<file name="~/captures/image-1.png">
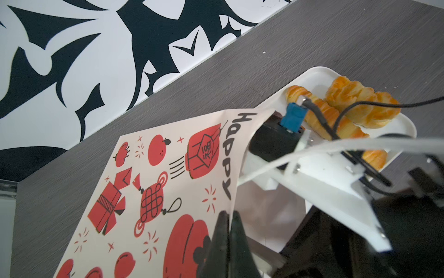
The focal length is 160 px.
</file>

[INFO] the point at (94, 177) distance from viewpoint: 14.0 inches
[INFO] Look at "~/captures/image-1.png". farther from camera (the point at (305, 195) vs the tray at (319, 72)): the tray at (319, 72)
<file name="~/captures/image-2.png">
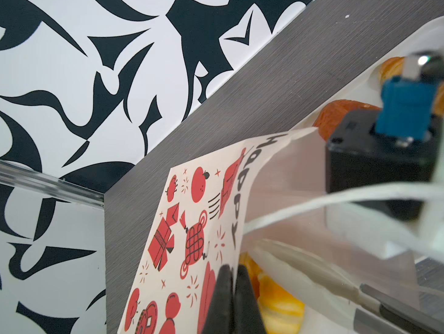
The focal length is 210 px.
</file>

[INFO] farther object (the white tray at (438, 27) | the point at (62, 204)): the point at (62, 204)
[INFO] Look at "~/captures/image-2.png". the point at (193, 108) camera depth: 22.1 inches
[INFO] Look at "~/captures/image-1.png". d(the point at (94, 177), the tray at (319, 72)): 22.5 inches
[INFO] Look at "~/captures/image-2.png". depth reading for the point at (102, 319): 19.3 inches
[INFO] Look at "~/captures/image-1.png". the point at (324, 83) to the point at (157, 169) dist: 14.9 inches
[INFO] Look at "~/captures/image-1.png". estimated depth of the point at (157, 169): 7.1 inches
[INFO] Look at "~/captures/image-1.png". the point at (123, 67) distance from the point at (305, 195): 18.6 inches
